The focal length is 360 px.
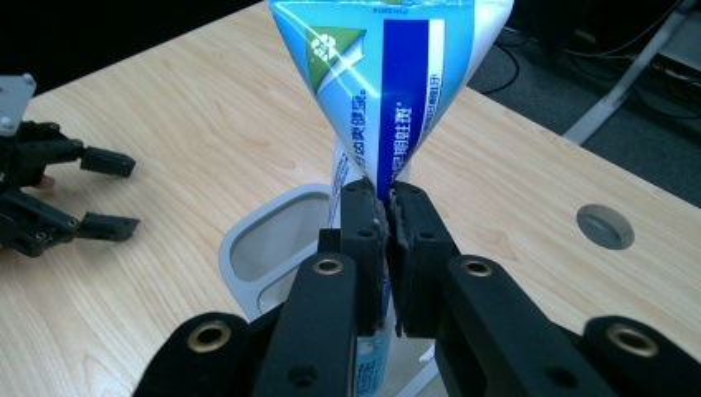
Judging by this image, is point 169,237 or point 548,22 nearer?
point 169,237

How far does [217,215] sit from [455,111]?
27.9 centimetres

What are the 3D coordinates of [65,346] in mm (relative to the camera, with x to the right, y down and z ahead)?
(-200, 105, 251)

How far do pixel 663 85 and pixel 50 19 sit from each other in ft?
6.826

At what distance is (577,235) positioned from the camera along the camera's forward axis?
0.318 metres

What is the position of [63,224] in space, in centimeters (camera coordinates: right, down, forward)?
(-20.5, 1.9, 25.5)

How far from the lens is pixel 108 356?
249 millimetres

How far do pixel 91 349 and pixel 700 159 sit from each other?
1.765 meters

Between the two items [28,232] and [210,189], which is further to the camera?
[210,189]

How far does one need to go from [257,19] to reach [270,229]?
1.389 ft

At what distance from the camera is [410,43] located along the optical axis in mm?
80

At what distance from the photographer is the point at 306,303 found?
2.42 inches

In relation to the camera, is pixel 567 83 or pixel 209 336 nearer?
pixel 209 336

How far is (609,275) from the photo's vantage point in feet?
0.974

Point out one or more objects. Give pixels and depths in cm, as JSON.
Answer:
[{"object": "holder", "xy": [273, 248], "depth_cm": 20.5}]

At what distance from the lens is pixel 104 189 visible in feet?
1.094

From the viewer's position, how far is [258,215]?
18.9 cm

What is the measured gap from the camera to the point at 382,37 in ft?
0.262
